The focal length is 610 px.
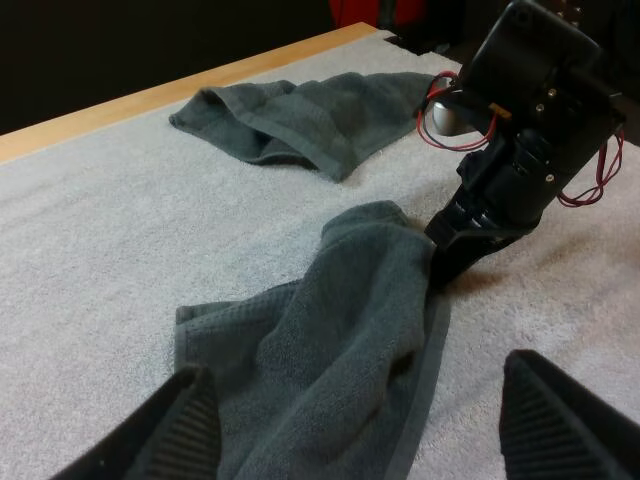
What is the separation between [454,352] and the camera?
0.447 metres

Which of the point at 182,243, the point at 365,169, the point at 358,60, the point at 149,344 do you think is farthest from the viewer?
the point at 358,60

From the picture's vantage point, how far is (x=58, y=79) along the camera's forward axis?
0.761 m

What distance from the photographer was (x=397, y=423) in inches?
15.72

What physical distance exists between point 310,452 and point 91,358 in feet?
0.578

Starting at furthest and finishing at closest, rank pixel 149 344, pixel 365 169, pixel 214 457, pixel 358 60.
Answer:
pixel 358 60 > pixel 365 169 > pixel 149 344 > pixel 214 457

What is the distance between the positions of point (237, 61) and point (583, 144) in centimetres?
57.4

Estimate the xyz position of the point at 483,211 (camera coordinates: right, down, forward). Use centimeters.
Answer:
(10.5, -2.8, 42.7)

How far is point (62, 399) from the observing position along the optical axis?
414 millimetres

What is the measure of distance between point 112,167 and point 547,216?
0.431m

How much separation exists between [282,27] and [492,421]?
0.721 meters

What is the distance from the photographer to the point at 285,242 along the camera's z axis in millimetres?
541

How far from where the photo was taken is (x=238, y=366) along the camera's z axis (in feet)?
1.410

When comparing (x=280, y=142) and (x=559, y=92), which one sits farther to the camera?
(x=280, y=142)

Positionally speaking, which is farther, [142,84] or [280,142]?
[142,84]

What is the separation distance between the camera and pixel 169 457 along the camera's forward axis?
0.279 ft

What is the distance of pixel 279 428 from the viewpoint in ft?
1.301

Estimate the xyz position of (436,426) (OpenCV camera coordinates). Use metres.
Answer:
(0.068, 0.115, 0.401)

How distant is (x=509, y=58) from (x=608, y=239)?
0.251 meters

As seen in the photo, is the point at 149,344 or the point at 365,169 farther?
the point at 365,169

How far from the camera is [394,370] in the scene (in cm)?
42.9

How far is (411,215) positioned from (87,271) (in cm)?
28.9

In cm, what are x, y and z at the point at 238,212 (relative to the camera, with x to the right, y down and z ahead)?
(-8.9, -3.6, 57.2)
